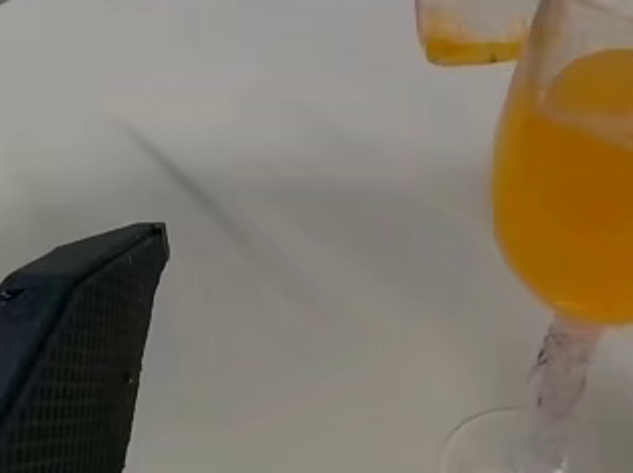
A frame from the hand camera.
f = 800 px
depth of the drink at pixel (627, 191)
(Unit: cm)
19.1
closest to cam between pixel (367, 413) and pixel (94, 322)?
pixel (94, 322)
What's the depth to pixel (581, 231)? (Unit: cm)
20.0
Pixel (39, 209) or pixel (336, 381): which one is farther away from the camera?
pixel (39, 209)
how far past pixel (3, 334) is pixel (427, 17), depth-wise
(Unit: cm)
28.6
Distance between pixel (367, 413) and the drink at pixel (627, 191) please
(Unit: cm)
14.8
